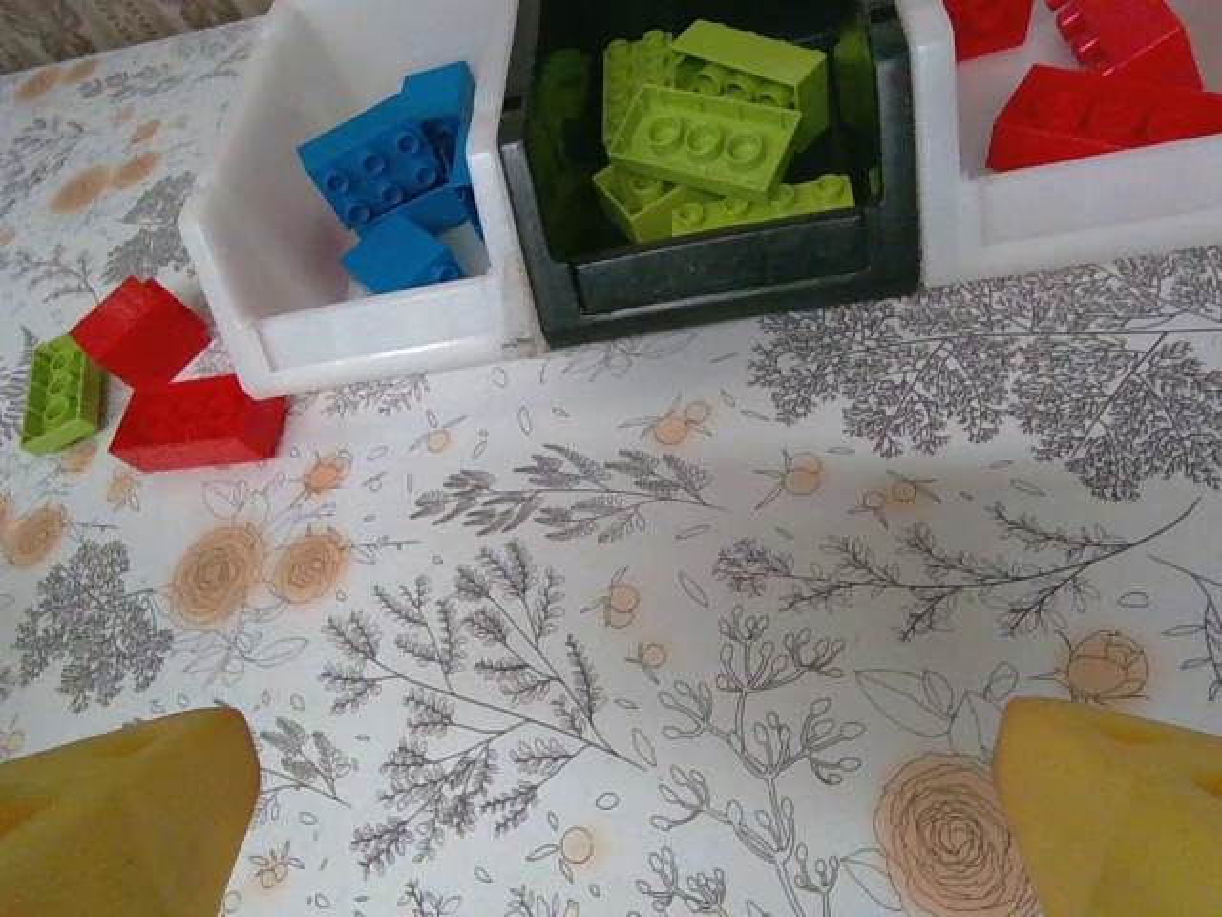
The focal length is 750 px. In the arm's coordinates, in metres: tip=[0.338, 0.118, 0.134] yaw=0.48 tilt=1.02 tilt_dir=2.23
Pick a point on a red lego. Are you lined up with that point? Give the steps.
Red lego: pixel (201, 421)
Spot straight below the gripper: (754, 831)
Gap right in the picture ≈ -0.197 m
Gap up in the picture ≈ 0.150 m
Picture right, in the arm's axes = (cos(yaw), sin(yaw)) = (cos(0.48), sin(0.48)) = (0.887, 0.462)
Picture up, in the arm's axes = (-sin(yaw), cos(yaw)) = (-0.462, 0.887)
Move = gap right × picture right + gap up × picture up = -0.197 × (0.887, 0.462) + 0.150 × (-0.462, 0.887) = (-0.244, 0.042) m
Target = tip + move = (0.338, 0.118) + (-0.244, 0.042) = (0.094, 0.160) m
Length of the move = √((-0.244)² + 0.042²) = 0.248 m
Lined up (within 0.02 m)? 0.248 ≥ 0.02, so no
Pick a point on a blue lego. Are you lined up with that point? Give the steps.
Blue lego: pixel (371, 163)
Spot straight below the gripper: (754, 831)
Gap right in the picture ≈ -0.123 m
Gap up in the picture ≈ 0.245 m
Picture right, in the arm's axes = (cos(yaw), sin(yaw)) = (cos(0.48), sin(0.48)) = (0.887, 0.462)
Picture up, in the arm's axes = (-sin(yaw), cos(yaw)) = (-0.462, 0.887)
Move = gap right × picture right + gap up × picture up = -0.123 × (0.887, 0.462) + 0.245 × (-0.462, 0.887) = (-0.222, 0.160) m
Target = tip + move = (0.338, 0.118) + (-0.222, 0.160) = (0.116, 0.278) m
Length of the move = √((-0.222)² + 0.160²) = 0.274 m
Lined up (within 0.02 m)? 0.274 ≥ 0.02, so no
